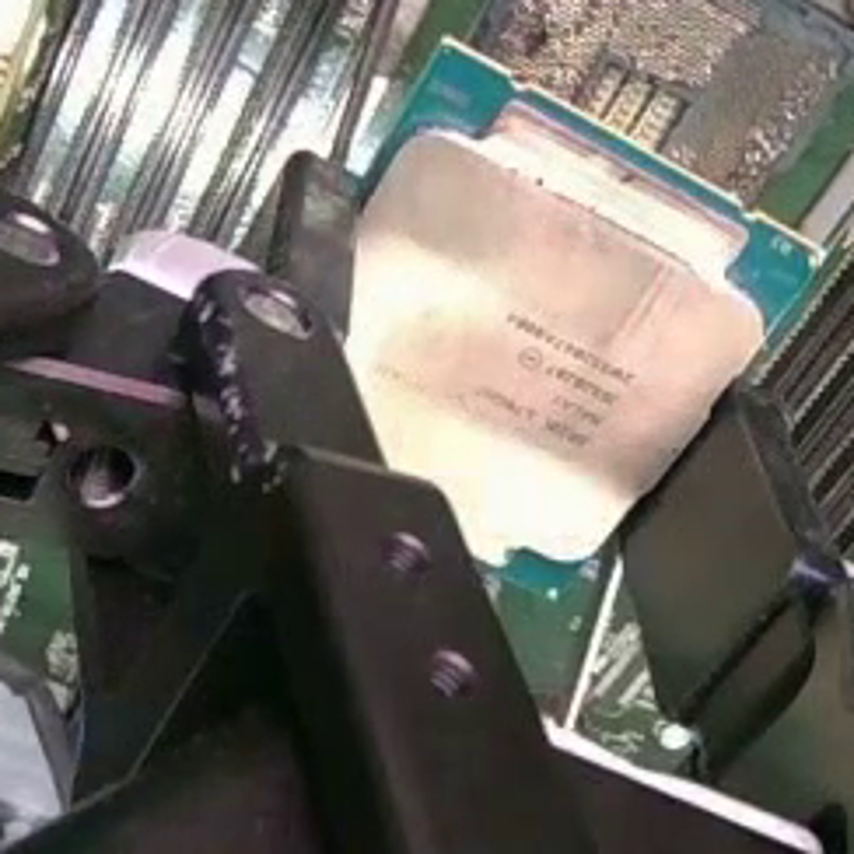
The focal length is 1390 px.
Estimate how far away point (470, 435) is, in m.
0.153
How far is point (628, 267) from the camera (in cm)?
14.3
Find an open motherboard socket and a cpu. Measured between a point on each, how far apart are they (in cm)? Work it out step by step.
Open motherboard socket: pixel (670, 40), depth ≈ 19.5 cm
Cpu: pixel (544, 358), depth ≈ 14.8 cm
Offset in the image plane ≈ 5.1 cm
Depth offset = 19.5 - 14.8 = 4.7 cm
Straight-line distance = √(offset in the image plane² + depth offset²) = √(5.1² + 4.7²) = 6.9 cm
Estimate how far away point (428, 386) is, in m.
0.150
